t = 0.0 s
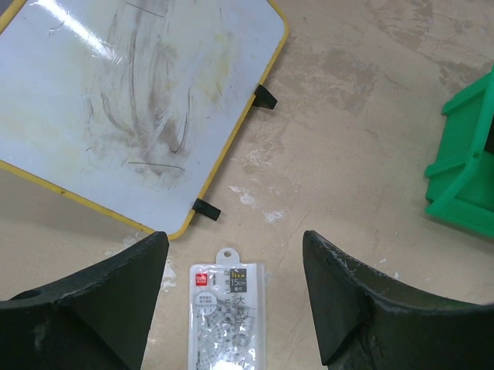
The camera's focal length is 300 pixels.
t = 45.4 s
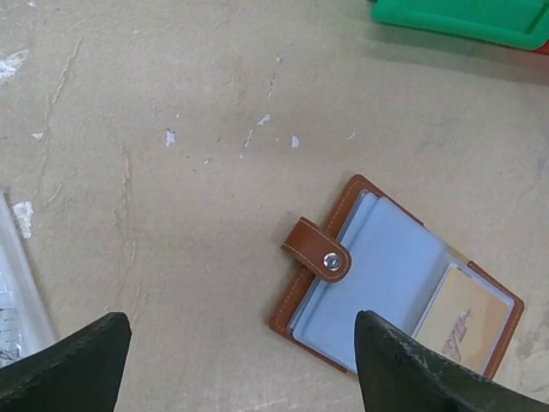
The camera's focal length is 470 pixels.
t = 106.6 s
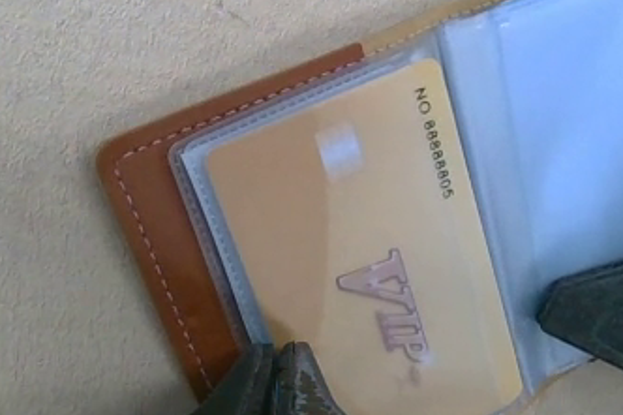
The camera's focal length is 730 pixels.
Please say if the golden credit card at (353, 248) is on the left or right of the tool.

Right.

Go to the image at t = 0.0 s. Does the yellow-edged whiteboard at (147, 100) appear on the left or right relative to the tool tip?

Left.

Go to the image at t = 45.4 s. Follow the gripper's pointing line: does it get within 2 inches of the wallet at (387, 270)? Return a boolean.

False

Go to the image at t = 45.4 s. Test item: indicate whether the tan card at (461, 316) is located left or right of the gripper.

Right.

